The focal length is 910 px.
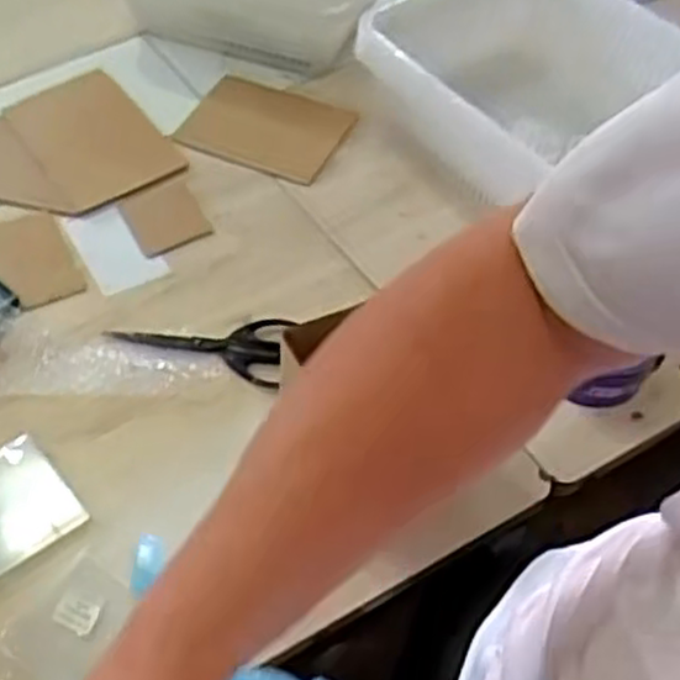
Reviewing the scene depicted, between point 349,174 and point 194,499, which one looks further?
point 349,174

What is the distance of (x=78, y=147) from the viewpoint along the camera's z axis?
3.585 ft

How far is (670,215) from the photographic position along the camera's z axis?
0.332 metres

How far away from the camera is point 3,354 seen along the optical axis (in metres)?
0.872

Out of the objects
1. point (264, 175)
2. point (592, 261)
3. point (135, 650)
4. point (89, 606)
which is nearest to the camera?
point (135, 650)

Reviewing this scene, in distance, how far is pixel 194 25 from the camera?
3.883 ft

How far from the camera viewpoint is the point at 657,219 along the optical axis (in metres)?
0.335

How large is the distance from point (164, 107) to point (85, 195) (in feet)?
0.553

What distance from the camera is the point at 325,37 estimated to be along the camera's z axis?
115.2 centimetres

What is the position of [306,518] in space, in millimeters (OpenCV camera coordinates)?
(-13, 65, 328)

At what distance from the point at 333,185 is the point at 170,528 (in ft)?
1.535

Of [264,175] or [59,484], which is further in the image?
[264,175]

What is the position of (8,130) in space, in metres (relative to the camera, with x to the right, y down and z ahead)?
(-0.411, -0.258, 1.105)

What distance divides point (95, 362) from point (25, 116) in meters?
0.440

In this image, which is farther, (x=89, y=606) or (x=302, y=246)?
(x=302, y=246)

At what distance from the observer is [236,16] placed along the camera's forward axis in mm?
1150

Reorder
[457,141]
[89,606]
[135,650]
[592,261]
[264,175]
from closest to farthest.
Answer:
[135,650] → [592,261] → [89,606] → [457,141] → [264,175]

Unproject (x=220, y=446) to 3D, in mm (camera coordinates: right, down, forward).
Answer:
(-113, 99, 832)

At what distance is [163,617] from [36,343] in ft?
2.133

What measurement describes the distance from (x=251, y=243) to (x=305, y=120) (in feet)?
0.858

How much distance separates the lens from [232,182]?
3.447ft

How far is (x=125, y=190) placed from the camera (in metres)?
1.058

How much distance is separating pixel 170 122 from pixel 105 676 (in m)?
0.934
